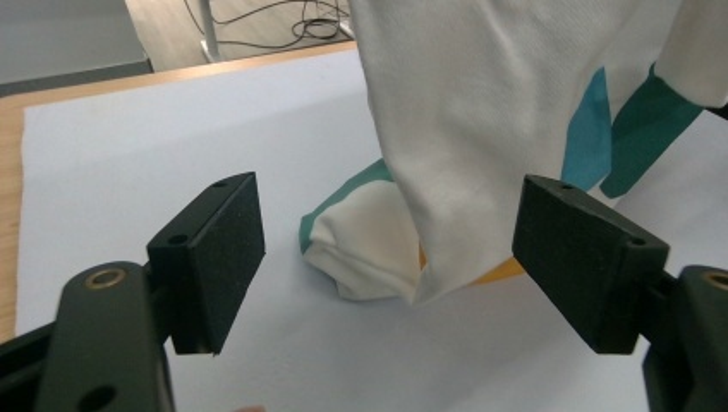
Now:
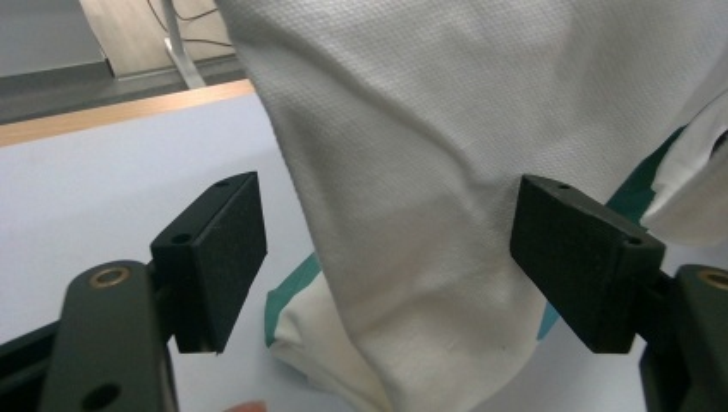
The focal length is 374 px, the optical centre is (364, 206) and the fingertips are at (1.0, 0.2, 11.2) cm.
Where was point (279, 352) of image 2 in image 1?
[312, 257]
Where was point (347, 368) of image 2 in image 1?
[383, 252]
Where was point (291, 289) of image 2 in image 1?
[325, 206]
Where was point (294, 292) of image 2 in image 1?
[328, 206]
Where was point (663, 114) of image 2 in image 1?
out of view
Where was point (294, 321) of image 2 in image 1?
[328, 225]
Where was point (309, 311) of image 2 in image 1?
[344, 214]
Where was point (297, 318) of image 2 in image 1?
[332, 221]
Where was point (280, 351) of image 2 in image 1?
[314, 255]
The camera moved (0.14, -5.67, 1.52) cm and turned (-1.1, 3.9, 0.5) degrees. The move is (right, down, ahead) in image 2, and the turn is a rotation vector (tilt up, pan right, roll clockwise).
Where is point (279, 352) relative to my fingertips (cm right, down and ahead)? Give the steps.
Match in image 1: (312, 257)
Lens distortion: small
Corrected for the turn = (312, 257) rotated by (1.1, -3.9, -0.5) degrees = (286, 251)
Shift in y = 251 - 352 = -101 px
Pixels from centre = 251 - 206 = 45 px
Depth = (focal length · move down - pixels from centre · move ahead) / shift = (374 · (-5.67) - 45 · 1.52) / (-101) = (-2120.58 - 68.4) / (-101) = -2188.98 / (-101) = 21.7 cm
Right of the camera = (x - centre x) · depth / focal length = (279 - 364) · 21.7 / 374 = -4.9 cm
Down from the camera = (y - centre y) · depth / focal length = (352 - 206) · 21.7 / 374 = 8.5 cm
Offset = (right, down, depth) - fingertips = (-4.9, 8.5, 21.7) - (1.0, 0.2, 11.2) = (-5.9, 8.3, 10.5) cm
Would closing now pinch that exact spot? no
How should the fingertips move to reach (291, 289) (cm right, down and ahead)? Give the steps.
Match in image 1: (325, 206)
Lens distortion: small
Corrected for the turn = (325, 206) rotated by (1.1, -3.9, -0.5) degrees = (299, 199)
Shift in y = 199 - 289 = -90 px
Pixels from centre = 199 - 206 = -7 px
Depth = (focal length · move down - pixels from centre · move ahead) / shift = (374 · (-5.67) - (-7) · 1.52) / (-90) = (-2120.58 - (-10.64)) / (-90) = -2109.94 / (-90) = 23.4 cm
Right of the camera = (x - centre x) · depth / focal length = (291 - 364) · 23.4 / 374 = -4.6 cm
Down from the camera = (y - centre y) · depth / focal length = (289 - 206) · 23.4 / 374 = 5.2 cm
Offset = (right, down, depth) - fingertips = (-4.6, 5.2, 23.4) - (1.0, 0.2, 11.2) = (-5.6, 5.0, 12.2) cm
Would closing now pinch that exact spot? no
